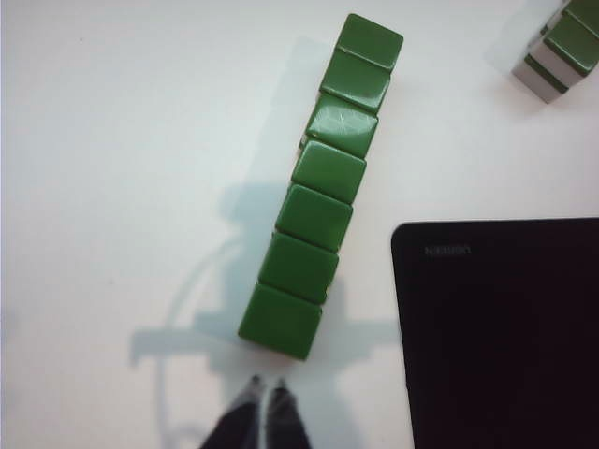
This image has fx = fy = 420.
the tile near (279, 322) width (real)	43 mm
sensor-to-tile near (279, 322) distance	252 mm
